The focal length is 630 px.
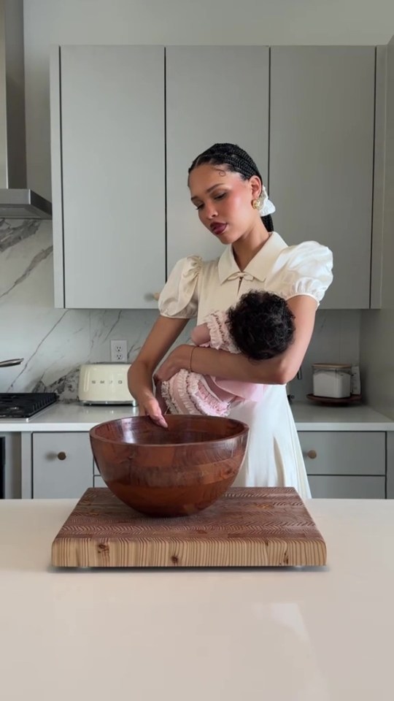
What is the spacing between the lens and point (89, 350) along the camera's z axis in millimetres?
2672

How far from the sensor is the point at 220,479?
86 cm

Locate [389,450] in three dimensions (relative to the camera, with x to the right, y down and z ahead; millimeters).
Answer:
(671, 346, 2176)

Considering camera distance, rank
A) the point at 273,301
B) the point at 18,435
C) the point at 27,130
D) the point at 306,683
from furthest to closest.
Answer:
the point at 27,130 > the point at 18,435 > the point at 273,301 > the point at 306,683

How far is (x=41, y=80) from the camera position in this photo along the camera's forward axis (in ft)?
8.43

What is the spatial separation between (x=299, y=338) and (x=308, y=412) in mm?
1249

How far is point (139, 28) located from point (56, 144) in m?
0.70

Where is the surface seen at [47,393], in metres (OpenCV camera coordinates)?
(-0.63, 0.18, 2.63)

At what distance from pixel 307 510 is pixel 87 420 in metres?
1.26

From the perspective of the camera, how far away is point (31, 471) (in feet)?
7.00

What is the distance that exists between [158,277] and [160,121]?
1.85 feet

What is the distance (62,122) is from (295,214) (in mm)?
913

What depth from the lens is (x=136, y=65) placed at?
225 cm

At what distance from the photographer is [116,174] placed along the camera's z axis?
2.28 m

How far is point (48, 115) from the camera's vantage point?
8.45ft

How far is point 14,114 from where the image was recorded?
7.88ft

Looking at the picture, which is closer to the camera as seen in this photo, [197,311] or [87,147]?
[197,311]

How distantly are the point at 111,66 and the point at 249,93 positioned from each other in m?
0.51

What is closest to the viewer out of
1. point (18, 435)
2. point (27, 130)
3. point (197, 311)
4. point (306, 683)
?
point (306, 683)

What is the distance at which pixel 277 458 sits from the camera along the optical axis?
141 cm

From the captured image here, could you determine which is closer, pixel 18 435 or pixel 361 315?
pixel 18 435

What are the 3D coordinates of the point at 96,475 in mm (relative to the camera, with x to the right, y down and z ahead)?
(-345, 427, 2150)

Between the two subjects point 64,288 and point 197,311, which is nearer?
point 197,311
